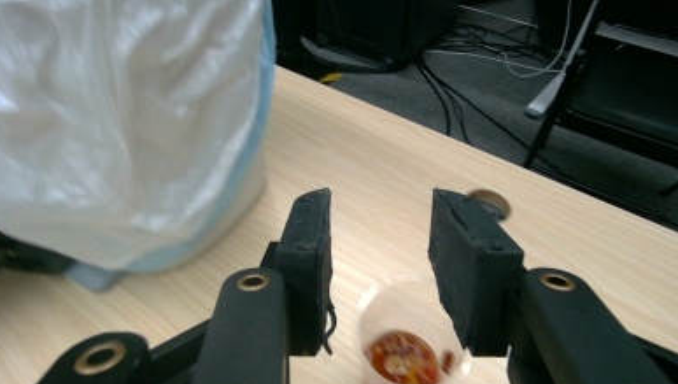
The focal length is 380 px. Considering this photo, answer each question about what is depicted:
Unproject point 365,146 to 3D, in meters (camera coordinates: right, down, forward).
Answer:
(0.033, -0.057, 0.477)

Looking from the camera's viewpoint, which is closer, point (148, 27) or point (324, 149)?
point (148, 27)

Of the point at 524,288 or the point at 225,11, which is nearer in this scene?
the point at 524,288

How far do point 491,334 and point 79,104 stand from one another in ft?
0.745

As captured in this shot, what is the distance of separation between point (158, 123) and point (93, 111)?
0.128 feet

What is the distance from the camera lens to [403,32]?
67.10 inches

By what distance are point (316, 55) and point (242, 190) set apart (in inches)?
68.92

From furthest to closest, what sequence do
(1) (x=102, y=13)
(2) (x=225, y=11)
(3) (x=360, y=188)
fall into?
(3) (x=360, y=188) → (2) (x=225, y=11) → (1) (x=102, y=13)

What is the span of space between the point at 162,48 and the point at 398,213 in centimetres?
26.6

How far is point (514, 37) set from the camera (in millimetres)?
2080

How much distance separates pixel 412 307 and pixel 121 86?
22.0cm

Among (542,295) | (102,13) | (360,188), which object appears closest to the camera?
(542,295)

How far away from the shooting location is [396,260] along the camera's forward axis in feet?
1.184

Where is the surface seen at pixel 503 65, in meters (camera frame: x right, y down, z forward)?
(0.834, -0.638, 1.903)

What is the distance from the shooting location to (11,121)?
196 mm

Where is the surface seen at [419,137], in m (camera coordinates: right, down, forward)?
(0.105, -0.070, 0.491)

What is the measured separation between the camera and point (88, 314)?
32.3 centimetres

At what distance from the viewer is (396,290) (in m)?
0.241

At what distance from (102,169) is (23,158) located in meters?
0.039

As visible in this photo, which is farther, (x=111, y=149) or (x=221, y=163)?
(x=221, y=163)

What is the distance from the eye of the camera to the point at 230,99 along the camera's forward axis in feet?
0.923

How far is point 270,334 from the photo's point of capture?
0.187 ft

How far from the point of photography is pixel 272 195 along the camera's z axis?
41.9cm
